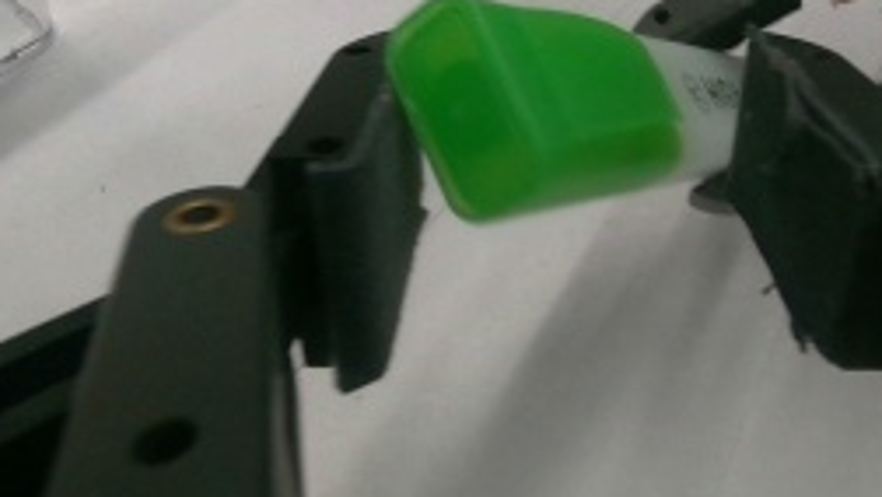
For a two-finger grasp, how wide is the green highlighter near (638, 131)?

26 mm

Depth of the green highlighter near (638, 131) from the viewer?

104 mm

